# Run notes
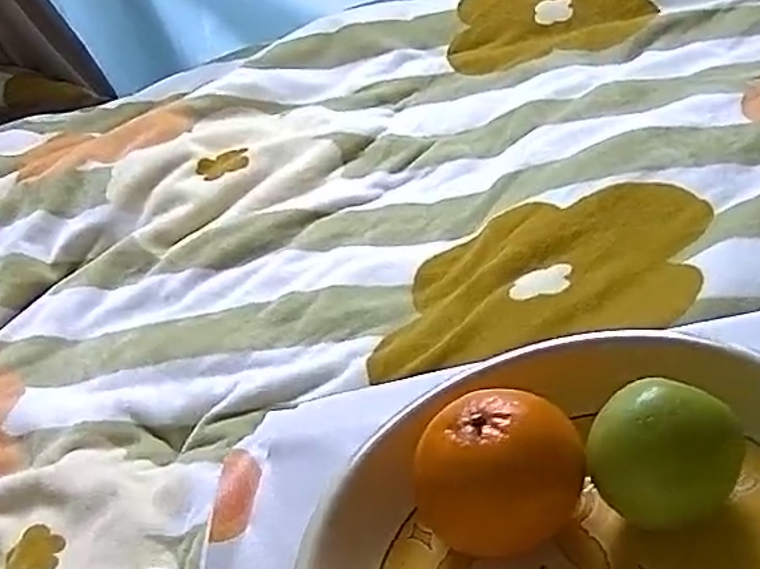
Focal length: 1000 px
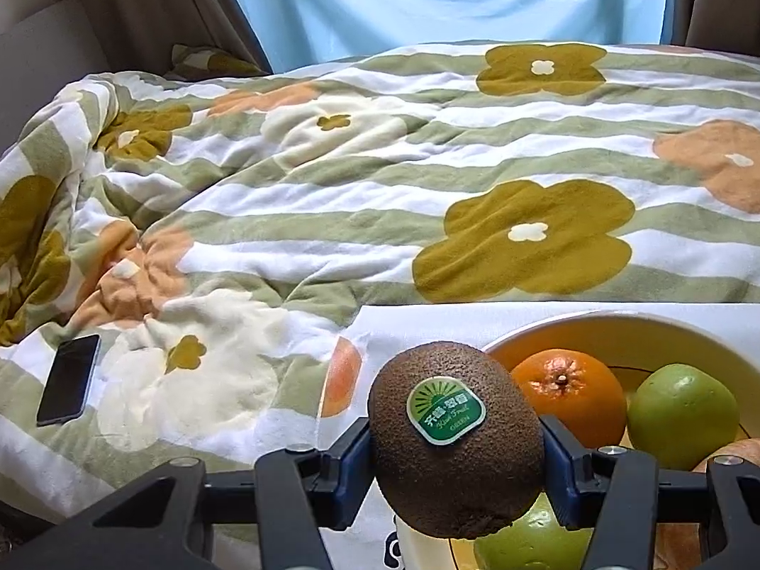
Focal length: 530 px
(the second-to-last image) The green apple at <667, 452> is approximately 52 millimetres in width.
